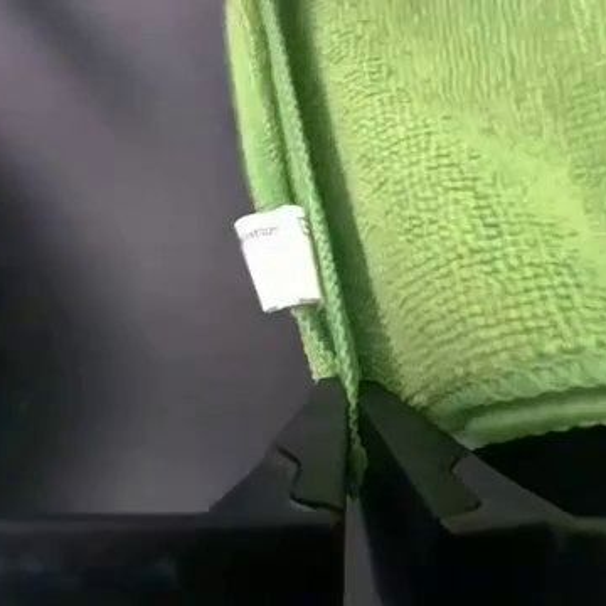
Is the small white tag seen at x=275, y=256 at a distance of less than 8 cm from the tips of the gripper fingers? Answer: Yep
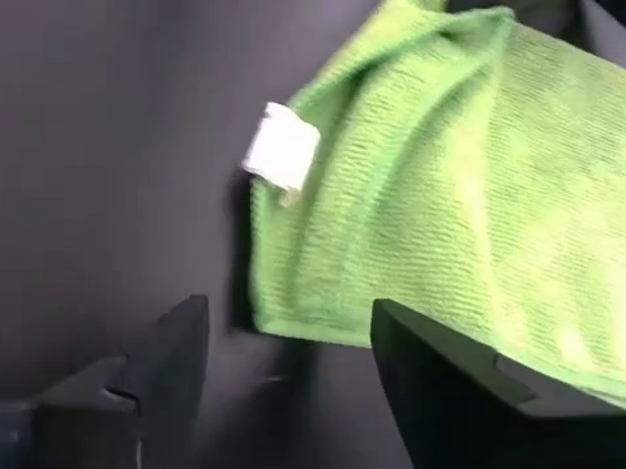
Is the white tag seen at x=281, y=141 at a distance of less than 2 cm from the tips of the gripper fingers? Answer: Nope
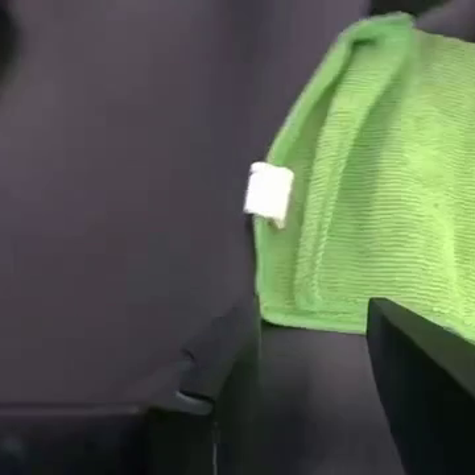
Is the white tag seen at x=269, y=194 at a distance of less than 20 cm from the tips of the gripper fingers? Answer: Yep
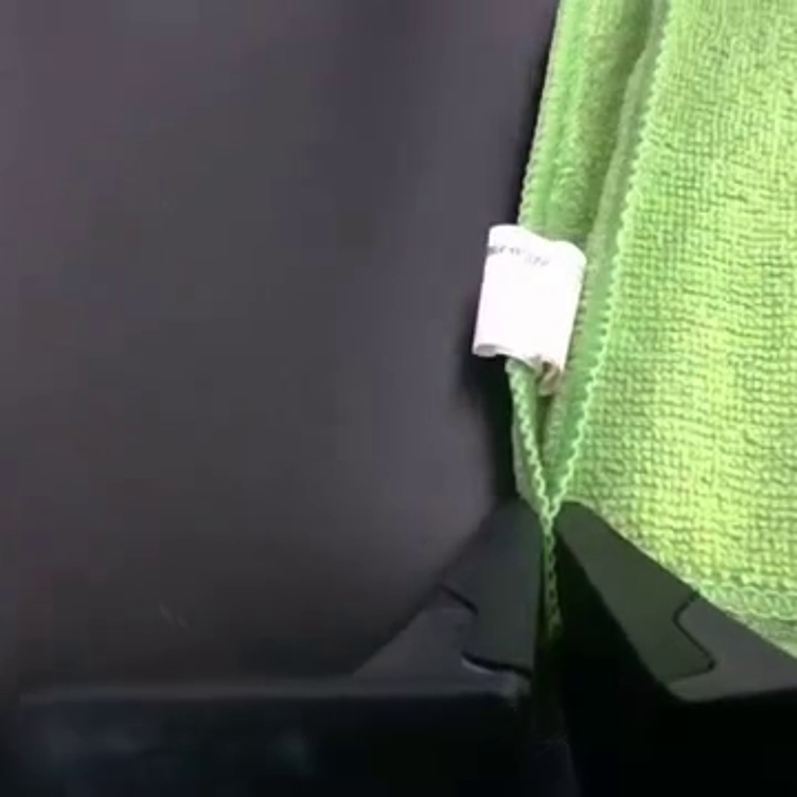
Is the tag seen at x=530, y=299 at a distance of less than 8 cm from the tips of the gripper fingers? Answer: Yep
